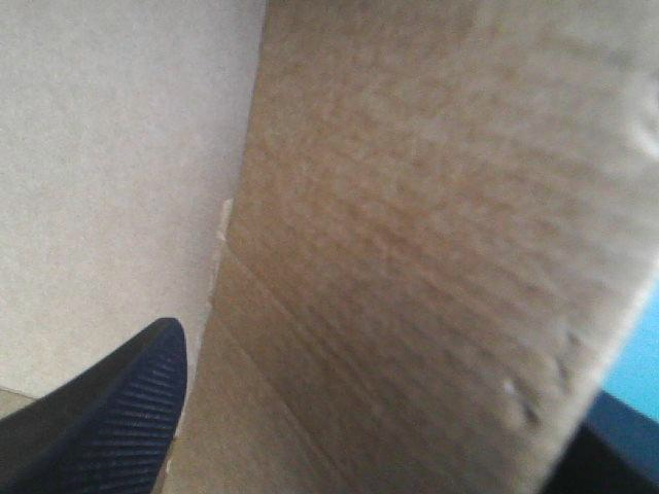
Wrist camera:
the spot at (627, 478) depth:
66 mm
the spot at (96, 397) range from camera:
83 mm
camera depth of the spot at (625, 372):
186 mm
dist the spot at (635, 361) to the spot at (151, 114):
193 mm
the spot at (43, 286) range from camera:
196 mm
